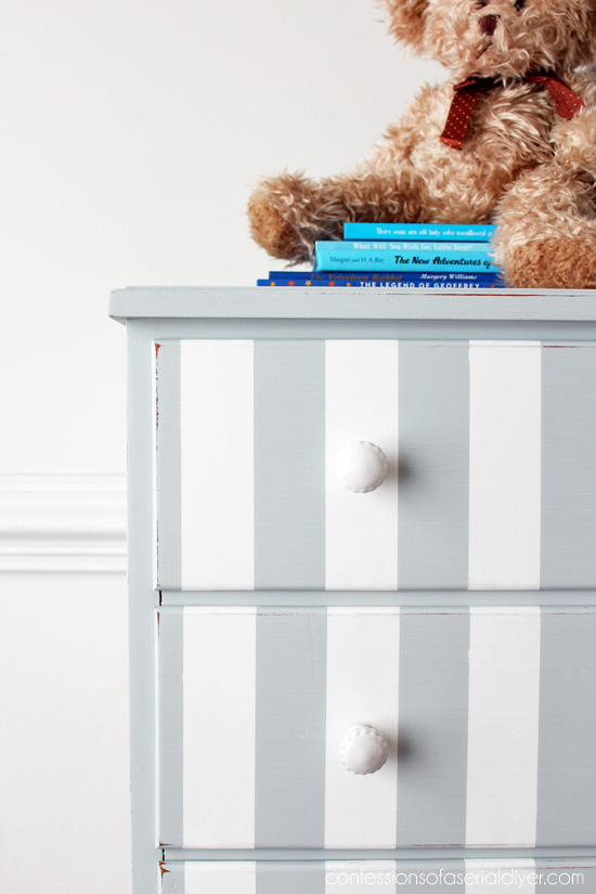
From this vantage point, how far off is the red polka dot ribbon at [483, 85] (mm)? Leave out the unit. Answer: 677
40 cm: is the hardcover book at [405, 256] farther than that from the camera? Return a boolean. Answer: True
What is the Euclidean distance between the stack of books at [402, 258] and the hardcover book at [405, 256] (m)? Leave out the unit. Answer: 0.003
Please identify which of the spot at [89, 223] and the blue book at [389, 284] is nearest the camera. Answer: blue book at [389, 284]
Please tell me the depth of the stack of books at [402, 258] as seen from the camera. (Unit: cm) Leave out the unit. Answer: 60.2
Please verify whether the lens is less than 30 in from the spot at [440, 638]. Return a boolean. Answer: True
